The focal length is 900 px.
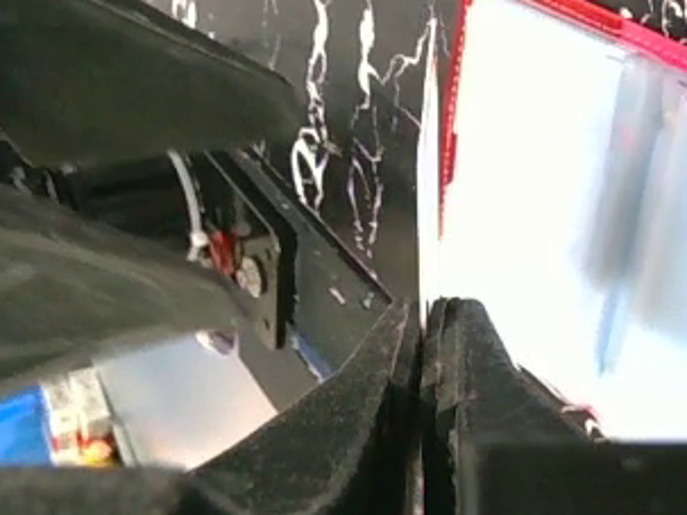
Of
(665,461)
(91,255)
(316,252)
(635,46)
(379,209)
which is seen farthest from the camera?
(316,252)

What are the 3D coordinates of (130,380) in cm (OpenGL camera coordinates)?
(-17.3, -10.0, -77.6)

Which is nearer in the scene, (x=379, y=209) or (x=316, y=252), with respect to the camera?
(x=379, y=209)

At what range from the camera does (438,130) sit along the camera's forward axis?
270mm

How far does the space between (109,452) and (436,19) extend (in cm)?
68.7

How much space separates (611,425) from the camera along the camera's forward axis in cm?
22.3

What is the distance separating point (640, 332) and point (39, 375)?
13.0 cm

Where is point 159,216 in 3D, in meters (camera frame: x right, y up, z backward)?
(-0.087, 0.020, -0.448)

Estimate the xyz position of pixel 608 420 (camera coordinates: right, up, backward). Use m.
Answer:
(0.068, -0.042, -0.224)

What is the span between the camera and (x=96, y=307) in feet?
0.57

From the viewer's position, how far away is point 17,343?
0.18 metres

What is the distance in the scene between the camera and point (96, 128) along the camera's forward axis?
0.721 feet

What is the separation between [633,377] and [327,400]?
0.443 ft

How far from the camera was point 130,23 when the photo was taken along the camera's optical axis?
198 millimetres

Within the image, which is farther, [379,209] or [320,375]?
[320,375]

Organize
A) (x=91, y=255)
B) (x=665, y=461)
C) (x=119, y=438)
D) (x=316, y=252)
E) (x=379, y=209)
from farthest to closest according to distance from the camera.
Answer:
(x=119, y=438) > (x=316, y=252) > (x=379, y=209) > (x=91, y=255) > (x=665, y=461)

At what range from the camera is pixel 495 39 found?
22.6 cm

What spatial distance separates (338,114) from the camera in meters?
0.33

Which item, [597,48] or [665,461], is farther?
[597,48]

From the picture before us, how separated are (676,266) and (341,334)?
21.2 centimetres

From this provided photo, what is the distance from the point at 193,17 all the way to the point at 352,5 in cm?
16.2

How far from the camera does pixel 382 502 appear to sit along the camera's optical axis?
0.09m

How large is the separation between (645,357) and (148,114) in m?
0.13
